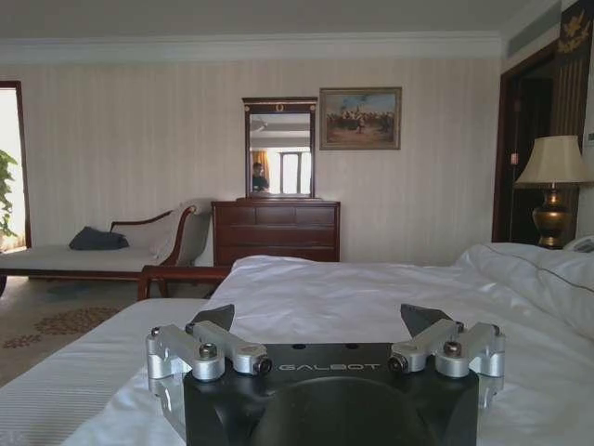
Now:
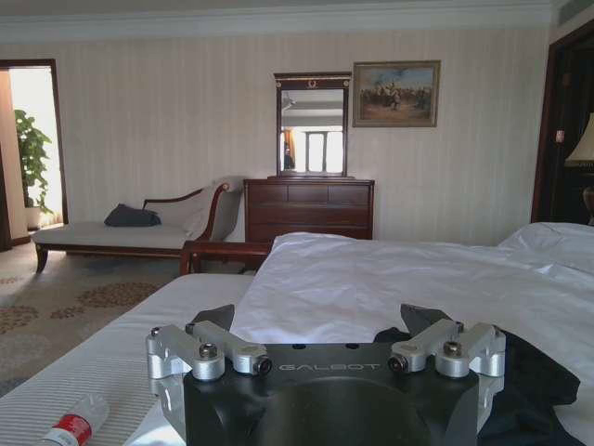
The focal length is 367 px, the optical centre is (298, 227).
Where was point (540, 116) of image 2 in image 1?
[496, 140]
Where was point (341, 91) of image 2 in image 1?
[307, 115]
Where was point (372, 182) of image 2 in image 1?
[338, 203]
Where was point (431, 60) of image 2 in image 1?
[393, 87]
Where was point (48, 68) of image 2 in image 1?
[13, 90]
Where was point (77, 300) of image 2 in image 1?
[34, 328]
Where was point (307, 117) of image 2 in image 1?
[275, 140]
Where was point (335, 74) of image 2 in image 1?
[302, 99]
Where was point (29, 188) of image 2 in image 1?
out of view
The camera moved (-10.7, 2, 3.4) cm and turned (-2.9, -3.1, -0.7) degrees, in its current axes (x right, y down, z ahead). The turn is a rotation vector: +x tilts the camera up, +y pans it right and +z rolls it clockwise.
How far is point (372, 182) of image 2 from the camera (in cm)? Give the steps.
In image 1: (338, 203)
Lens distortion: small
Corrected for the turn = (338, 203) rotated by (2.9, 3.1, 0.7) degrees = (359, 185)
Parallax in x = 359 - 372 = -13 px
Pixels from centre = 359 - 298 = 61 px
Depth = (focal length · move right - pixels from centre · move ahead) / parallax = (367 · (-10.7) - 61 · 3.4) / (-13) = (-3926.9 - 207.4) / (-13) = -4134.3 / (-13) = 318.0 cm
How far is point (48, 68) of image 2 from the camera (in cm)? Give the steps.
In image 1: (13, 90)
Lens distortion: small
Corrected for the turn = (13, 90) rotated by (2.9, 3.1, 0.7) degrees = (40, 71)
Parallax in x = 40 - 48 = -8 px, too small to triangulate
Depth ≈ 379.3 cm
